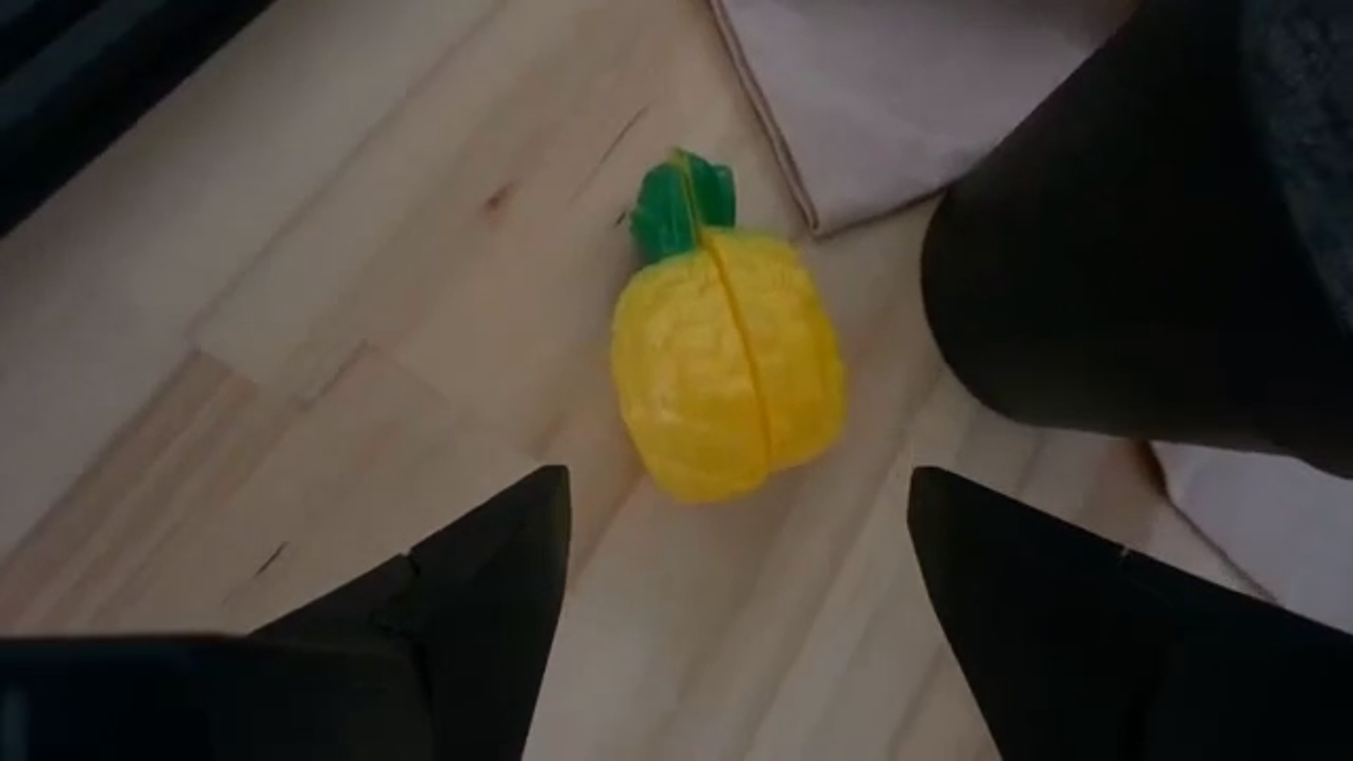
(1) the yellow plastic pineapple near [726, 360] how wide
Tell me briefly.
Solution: The real width of the yellow plastic pineapple near [726, 360] is roughly 1.7in.
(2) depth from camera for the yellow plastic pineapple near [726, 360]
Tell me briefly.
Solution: Measured from the camera, the yellow plastic pineapple near [726, 360] is 5.0in away.
